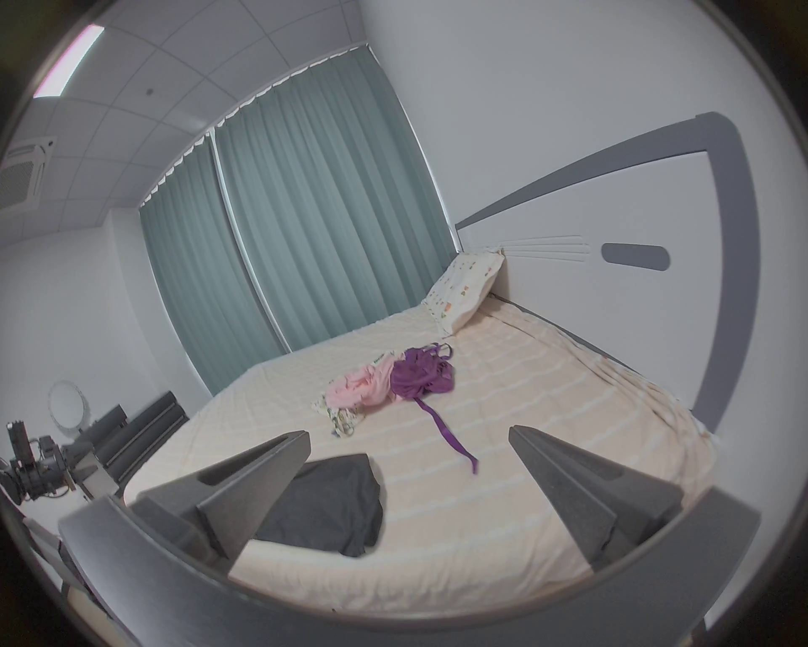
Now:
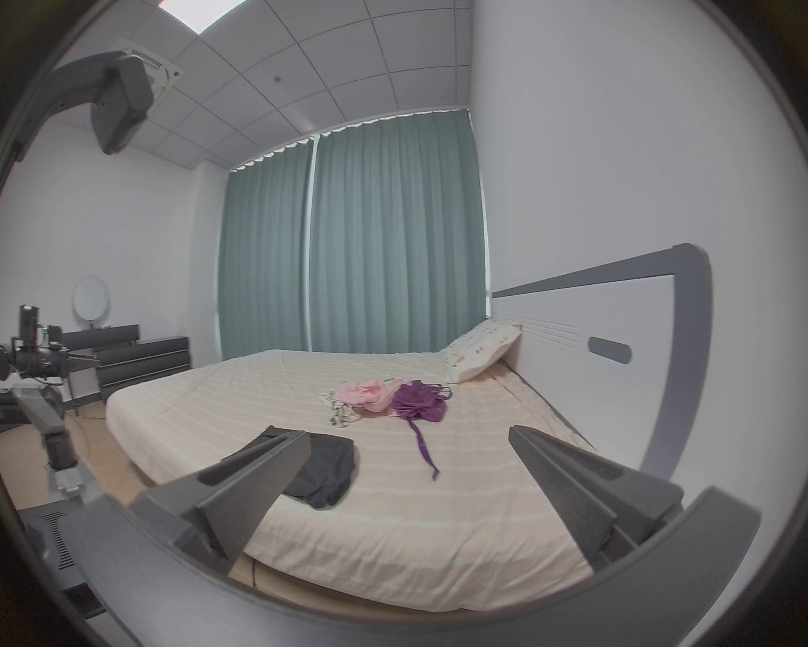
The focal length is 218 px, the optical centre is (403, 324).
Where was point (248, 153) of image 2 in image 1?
[148, 179]
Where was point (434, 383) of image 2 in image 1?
[429, 343]
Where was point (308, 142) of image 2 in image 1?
[205, 140]
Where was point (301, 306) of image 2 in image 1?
[262, 311]
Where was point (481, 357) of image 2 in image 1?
[469, 298]
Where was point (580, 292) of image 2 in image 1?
[573, 192]
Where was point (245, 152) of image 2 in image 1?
[146, 180]
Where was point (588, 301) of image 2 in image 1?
[588, 201]
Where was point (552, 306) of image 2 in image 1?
[536, 218]
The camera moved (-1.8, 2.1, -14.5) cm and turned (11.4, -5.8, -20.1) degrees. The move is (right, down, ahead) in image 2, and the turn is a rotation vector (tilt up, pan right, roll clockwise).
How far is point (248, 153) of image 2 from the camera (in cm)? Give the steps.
Match in image 1: (148, 179)
Lens distortion: too large to triangulate
Depth by eye ≈ 203.4 cm
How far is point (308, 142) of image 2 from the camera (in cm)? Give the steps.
Match in image 1: (205, 140)
Lens distortion: too large to triangulate
Depth by eye ≈ 204.6 cm
